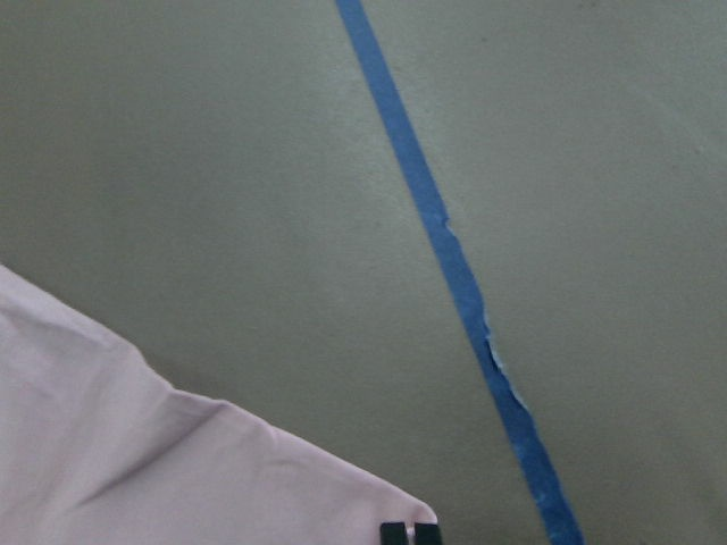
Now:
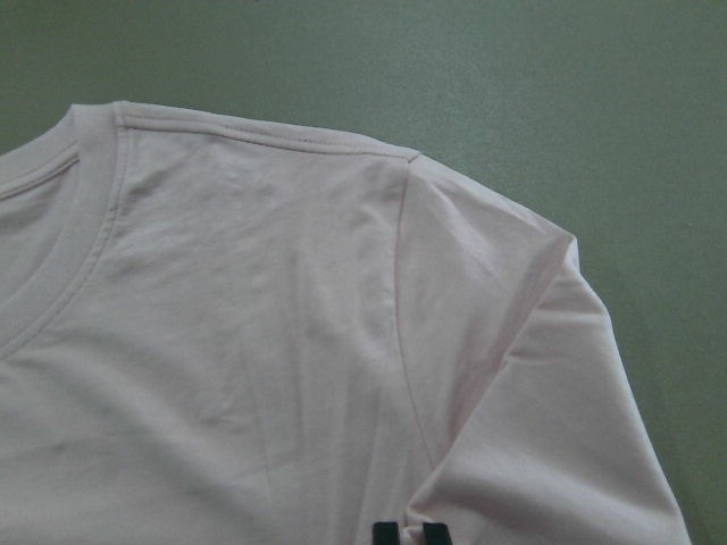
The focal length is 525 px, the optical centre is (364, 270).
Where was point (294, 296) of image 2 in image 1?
out of view
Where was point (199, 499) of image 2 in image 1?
out of view
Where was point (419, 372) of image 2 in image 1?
out of view
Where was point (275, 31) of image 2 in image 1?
out of view
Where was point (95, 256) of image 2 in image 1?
out of view
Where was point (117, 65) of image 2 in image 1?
out of view
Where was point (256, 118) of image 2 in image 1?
out of view
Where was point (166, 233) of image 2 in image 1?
out of view
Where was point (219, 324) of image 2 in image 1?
out of view
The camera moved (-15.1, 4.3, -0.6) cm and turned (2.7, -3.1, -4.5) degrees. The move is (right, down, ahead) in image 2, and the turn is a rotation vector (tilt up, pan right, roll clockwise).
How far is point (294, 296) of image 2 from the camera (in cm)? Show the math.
Same point in image 1: out of view, so can't triangulate
Depth ~ 20.0 cm
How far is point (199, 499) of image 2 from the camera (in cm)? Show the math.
Same point in image 1: out of view, so can't triangulate
Depth ~ 17.9 cm
